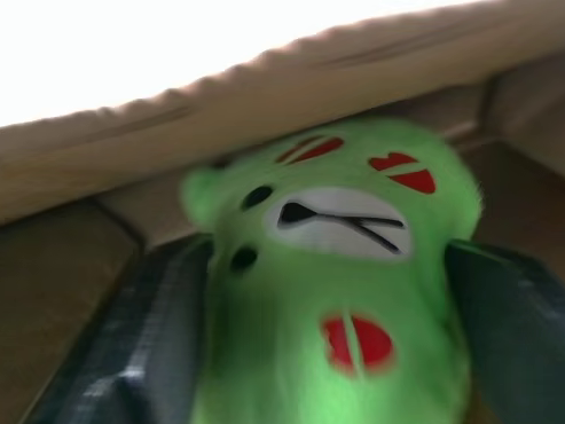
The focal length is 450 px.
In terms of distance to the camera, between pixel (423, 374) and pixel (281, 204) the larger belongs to pixel (281, 204).
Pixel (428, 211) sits 10.7 cm from the camera.
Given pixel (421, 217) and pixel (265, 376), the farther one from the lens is pixel (421, 217).
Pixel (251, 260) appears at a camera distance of 10.0 cm.
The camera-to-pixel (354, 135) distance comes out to 12.6 cm.
